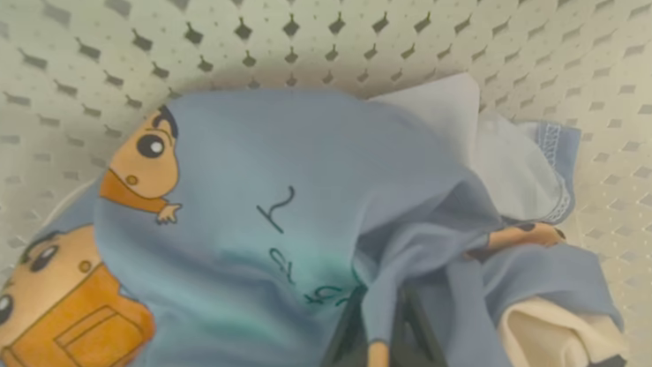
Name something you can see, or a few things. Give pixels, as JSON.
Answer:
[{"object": "clothes", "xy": [256, 209]}]

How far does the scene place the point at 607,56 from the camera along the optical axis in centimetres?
11.5

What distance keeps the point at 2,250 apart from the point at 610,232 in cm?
20.9

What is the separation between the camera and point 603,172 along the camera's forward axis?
15.2 cm

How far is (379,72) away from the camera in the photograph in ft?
0.399

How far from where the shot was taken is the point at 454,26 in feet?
0.352

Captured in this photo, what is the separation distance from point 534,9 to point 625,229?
104 millimetres

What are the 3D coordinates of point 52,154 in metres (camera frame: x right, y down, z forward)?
(-0.073, -0.007, 0.129)

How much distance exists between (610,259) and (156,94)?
175 mm

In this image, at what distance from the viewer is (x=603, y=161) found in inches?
5.88

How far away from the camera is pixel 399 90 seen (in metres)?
0.130

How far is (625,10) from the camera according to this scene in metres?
0.100

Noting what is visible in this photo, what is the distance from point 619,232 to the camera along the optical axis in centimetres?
15.7

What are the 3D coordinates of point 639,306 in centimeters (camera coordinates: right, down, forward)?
(12.6, 5.0, 15.6)
